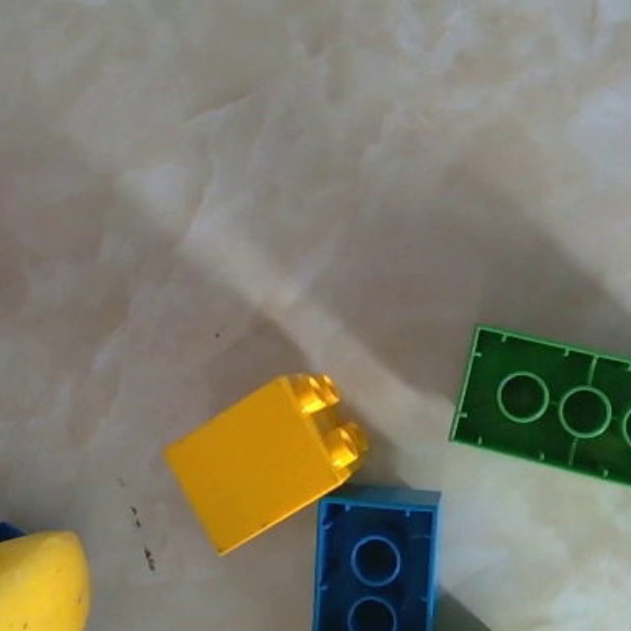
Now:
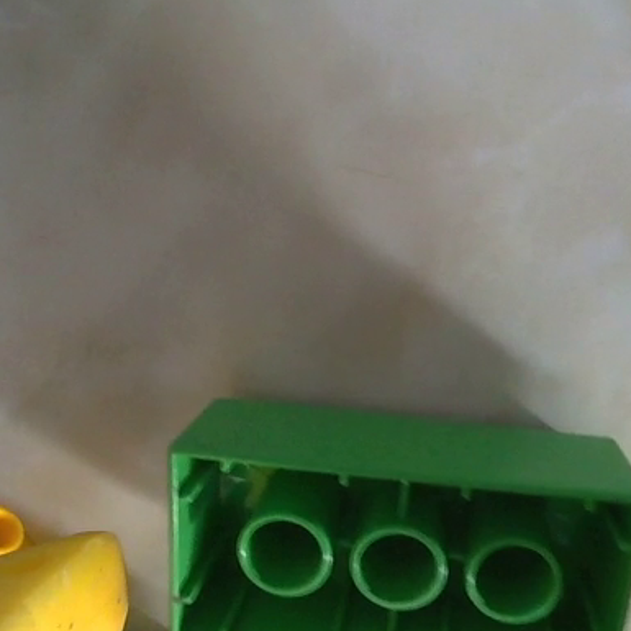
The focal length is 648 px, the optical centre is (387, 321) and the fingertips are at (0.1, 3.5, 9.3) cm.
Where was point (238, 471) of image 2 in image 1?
[509, 341]
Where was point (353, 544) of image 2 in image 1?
[560, 396]
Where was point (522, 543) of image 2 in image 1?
out of view
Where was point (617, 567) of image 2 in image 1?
out of view
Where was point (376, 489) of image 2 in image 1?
[577, 365]
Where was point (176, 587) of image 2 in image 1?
[460, 406]
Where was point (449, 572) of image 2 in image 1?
[612, 417]
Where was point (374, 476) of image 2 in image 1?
[581, 352]
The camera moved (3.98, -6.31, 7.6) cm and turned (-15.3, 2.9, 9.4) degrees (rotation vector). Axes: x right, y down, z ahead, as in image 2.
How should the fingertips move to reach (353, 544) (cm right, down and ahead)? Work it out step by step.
Same point in image 1: (560, 396)
Lens distortion: small
With the camera's turn undone = (560, 396) rotated by (15.3, -2.9, -9.4) degrees = (523, 196)
Disparity in y = 196 - 544 = -348 px
Pixels from centre = 196 - 321 = -125 px
Depth = (focal length * move down - pixels from centre * move ahead) / disparity = (648 * (-6.31) - (-125) * 7.6) / (-348) = (-4088.88 - (-950)) / (-348) = -3138.88 / (-348) = 9.0 cm
Right of the camera = (x - centre x) * depth / focal length = (353 - 387) * 9.0 / 648 = -0.5 cm
Down from the camera = (y - centre y) * depth / focal length = (544 - 321) * 9.0 / 648 = 3.1 cm
Offset = (right, down, depth) - fingertips = (-0.5, 3.1, 9.0) - (0.1, 3.5, 9.3) = (-0.6, -0.4, -0.3) cm
Between the fingers? yes
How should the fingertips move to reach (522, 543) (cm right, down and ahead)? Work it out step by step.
Same point in image 1: out of view, so can't triangulate
Estimated depth: about 8.6 cm
Right of the camera = (x - centre x) * depth / focal length = (522 - 387) * 8.6 / 648 = 1.8 cm
Down from the camera = (y - centre y) * depth / focal length = (543 - 321) * 8.6 / 648 = 2.9 cm
Offset = (right, down, depth) - fingertips = (1.8, 2.9, 8.6) - (0.1, 3.5, 9.3) = (1.7, -0.6, -0.7) cm
Between the fingers? yes
